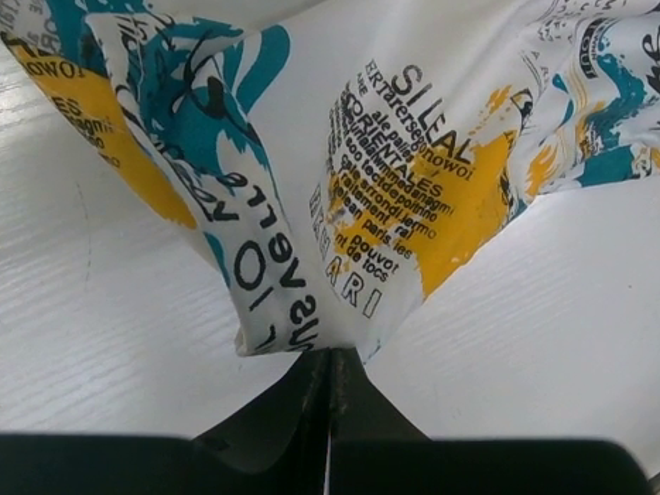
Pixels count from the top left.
Input: Is the printed fabric located at <410, 144> less than 10 inches from the camera?
Output: Yep
Input: Say how far the spot at pixel <224, 171> is from the printed fabric located at <410, 144>.
Output: 2.8 inches
Input: What distance separates the spot at pixel <54, 248> from the camera?
Output: 7.3 inches
Input: Depth to the spot at pixel <492, 252>, please.
Output: 10.1 inches
Input: Tell me which of the spot at pixel <635, 30> and the spot at pixel <344, 154> is more distant from the lens.
Output: The spot at pixel <635, 30>
Input: Let me know whether the spot at pixel <522, 194> is farther from the camera than 5 inches.
Output: Yep
